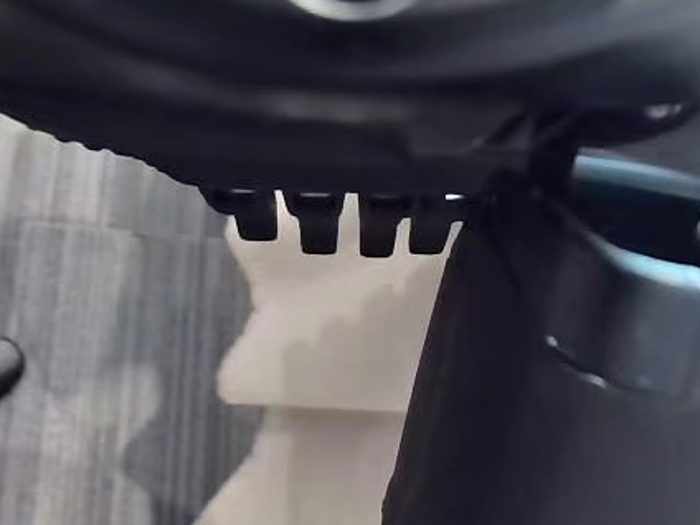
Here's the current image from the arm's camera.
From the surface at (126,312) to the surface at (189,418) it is 0.152 m.
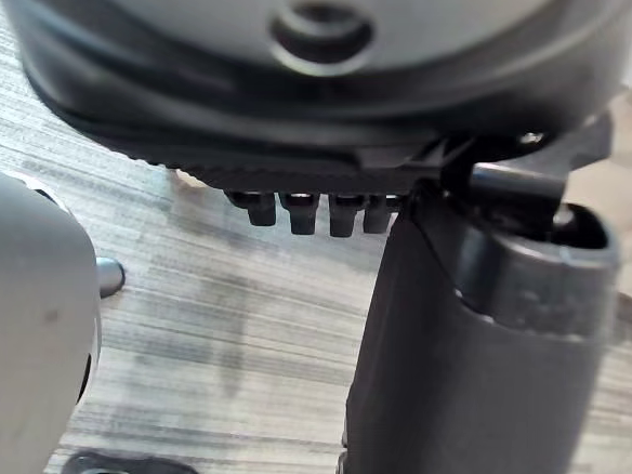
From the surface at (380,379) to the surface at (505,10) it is 0.063 m.
